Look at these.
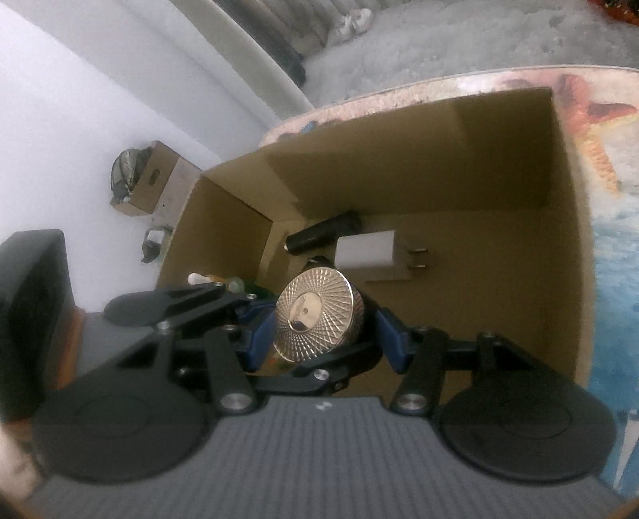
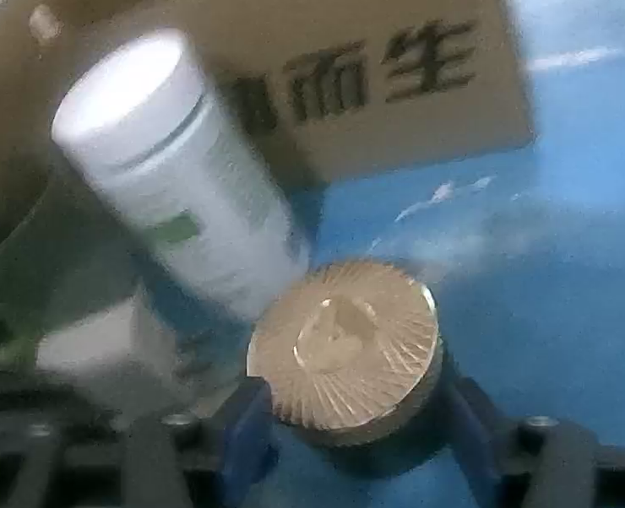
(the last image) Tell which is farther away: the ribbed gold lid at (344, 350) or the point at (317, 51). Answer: the point at (317, 51)
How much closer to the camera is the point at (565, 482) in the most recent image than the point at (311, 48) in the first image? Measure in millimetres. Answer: 1661 millimeters
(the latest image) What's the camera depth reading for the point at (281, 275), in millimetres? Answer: 241 millimeters
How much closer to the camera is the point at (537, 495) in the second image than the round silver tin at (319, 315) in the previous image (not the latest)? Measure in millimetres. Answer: 52 millimeters
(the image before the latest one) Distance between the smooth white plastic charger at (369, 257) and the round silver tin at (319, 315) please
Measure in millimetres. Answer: 96 millimeters
